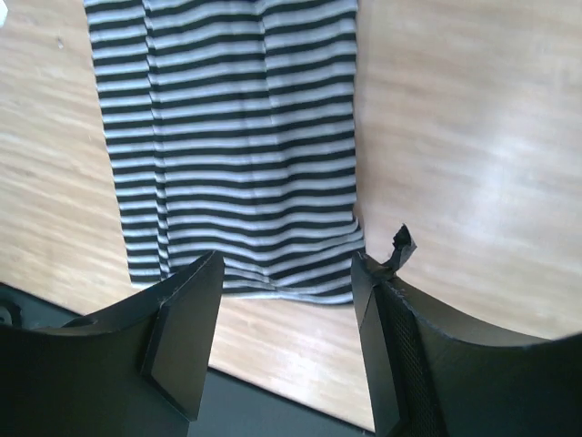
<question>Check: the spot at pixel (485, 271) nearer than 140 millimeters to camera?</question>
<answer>No.</answer>
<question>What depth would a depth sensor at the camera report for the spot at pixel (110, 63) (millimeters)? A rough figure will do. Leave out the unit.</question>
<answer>224</answer>
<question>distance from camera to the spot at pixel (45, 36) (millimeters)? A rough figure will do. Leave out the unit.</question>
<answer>231</answer>
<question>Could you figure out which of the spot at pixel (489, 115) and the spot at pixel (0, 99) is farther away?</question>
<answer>spot at pixel (0, 99)</answer>
